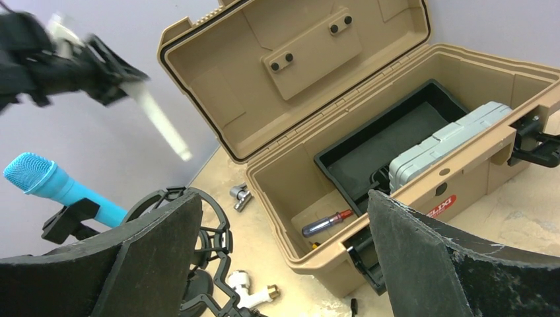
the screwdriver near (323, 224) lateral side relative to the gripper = right
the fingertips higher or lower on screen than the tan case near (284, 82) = lower
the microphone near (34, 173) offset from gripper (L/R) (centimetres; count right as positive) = -31
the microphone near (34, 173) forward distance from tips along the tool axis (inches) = 6
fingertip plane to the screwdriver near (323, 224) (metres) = 0.21
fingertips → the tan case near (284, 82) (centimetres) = 39
